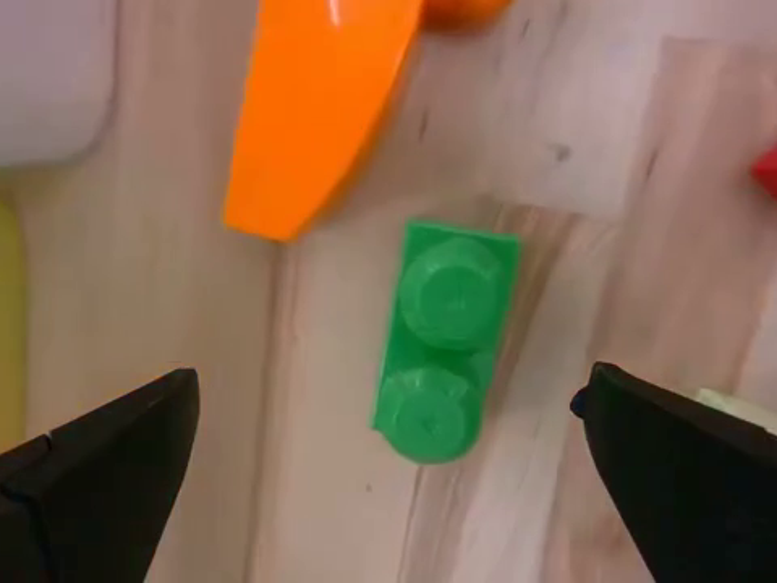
Prompt: If the green two-stud block at 444,342 rolls and bumps the orange block at 303,112, does the orange block at 303,112 get pushed left or right as the camera sees it?
Response: Left.

Prompt: Suppose a pointer is wrongly resting on the orange block at 303,112 instead of the green two-stud block at 444,342. To fix it, should it slide right or left in the picture?
Response: Right.

